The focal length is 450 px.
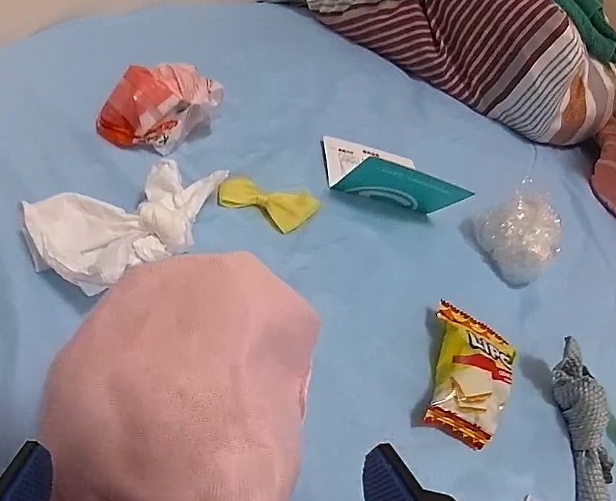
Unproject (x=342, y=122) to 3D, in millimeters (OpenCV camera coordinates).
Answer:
(37, -127, 433)

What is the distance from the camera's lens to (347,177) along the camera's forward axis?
322 millimetres

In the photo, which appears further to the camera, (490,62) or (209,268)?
(490,62)

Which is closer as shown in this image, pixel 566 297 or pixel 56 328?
pixel 56 328

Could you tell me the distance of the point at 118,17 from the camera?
533 millimetres

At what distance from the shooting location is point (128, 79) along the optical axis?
0.29 m

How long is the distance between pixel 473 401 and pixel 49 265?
232 millimetres

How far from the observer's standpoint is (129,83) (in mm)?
288

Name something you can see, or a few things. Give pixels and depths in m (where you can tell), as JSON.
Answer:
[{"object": "orange-and-white plastic bag", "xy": [158, 107], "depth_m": 0.293}, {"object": "crumpled white tissue", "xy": [110, 231], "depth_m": 0.219}, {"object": "clear plastic wad", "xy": [518, 238]}, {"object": "yellow wrapper", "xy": [270, 202], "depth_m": 0.303}, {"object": "grey knotted cloth", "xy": [583, 424], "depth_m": 0.235}, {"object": "yellow snack packet", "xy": [470, 377], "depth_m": 0.226}]

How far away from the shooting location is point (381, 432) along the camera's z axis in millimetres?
213

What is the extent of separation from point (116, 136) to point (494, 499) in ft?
1.13

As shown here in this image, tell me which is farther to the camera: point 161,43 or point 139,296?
point 161,43

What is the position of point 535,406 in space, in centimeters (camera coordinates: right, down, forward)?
(15.6, 9.2, 25.8)

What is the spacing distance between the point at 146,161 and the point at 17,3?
14.48 inches

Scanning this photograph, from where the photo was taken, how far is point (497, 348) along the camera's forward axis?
0.25m

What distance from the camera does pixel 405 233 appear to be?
1.096 ft

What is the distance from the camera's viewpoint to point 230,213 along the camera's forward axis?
29.1 centimetres

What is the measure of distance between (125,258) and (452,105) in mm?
518
